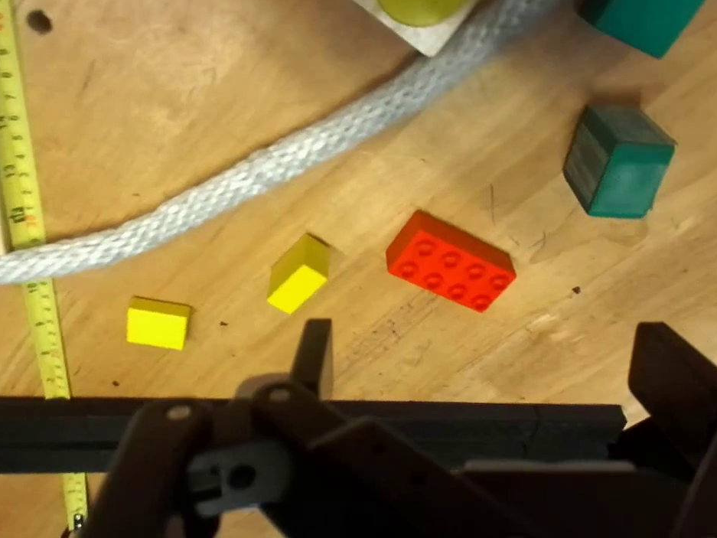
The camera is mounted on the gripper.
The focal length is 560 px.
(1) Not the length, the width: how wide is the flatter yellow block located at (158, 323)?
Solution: 3.4 cm, roughly.
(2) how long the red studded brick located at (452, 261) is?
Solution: close to 6.6 cm
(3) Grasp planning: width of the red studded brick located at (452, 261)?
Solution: Something like 3.7 cm.
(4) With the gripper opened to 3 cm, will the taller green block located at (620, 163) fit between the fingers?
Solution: no
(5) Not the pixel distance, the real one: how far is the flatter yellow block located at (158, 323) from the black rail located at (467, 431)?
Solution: 21.9 cm or so.
